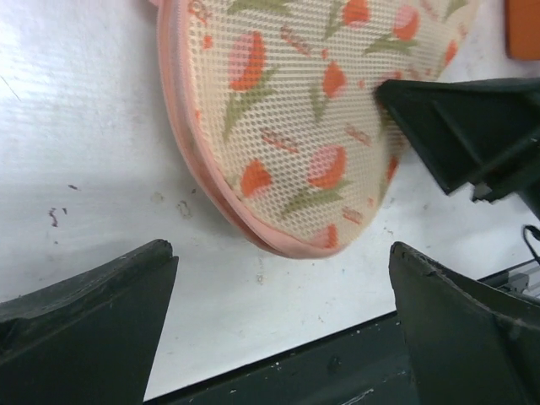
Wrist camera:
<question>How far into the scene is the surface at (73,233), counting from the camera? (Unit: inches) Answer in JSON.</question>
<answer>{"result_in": 7.0}</answer>
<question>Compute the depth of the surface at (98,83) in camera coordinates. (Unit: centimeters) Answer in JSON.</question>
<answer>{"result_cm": 17.7}</answer>
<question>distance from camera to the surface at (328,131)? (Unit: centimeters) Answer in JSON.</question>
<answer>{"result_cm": 20.0}</answer>
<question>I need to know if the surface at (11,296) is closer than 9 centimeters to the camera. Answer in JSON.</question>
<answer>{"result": false}</answer>
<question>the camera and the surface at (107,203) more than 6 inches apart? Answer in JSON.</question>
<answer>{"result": true}</answer>
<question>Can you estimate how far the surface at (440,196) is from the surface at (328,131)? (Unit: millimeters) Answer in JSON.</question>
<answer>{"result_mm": 218}</answer>
